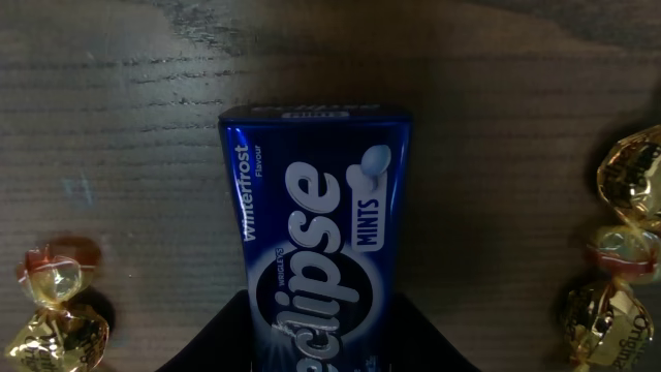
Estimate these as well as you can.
(1) Depth reading at the spot at (151, 125)? Tell me briefly.
Solution: Maybe 88mm.
(2) How far apart are the spot at (151, 125) and the blue mint tin at (321, 207) in real space, point to point? Tell me briefly.
Solution: approx 53mm
(3) If you measured straight from the spot at (471, 122) to the spot at (617, 247) with a ruler, what would you get? Tell me briefly.
Solution: Estimated: 53mm.
(4) The spot at (471, 122): more than 200mm from the lens or not?
Solution: no
(5) How far does the spot at (416, 135) sit from the spot at (113, 303)? Tell me briefly.
Solution: Looks like 105mm.
(6) What's the distance from my viewpoint to the blue mint tin at (321, 207)? Tell me briefly.
Solution: 68mm or so.
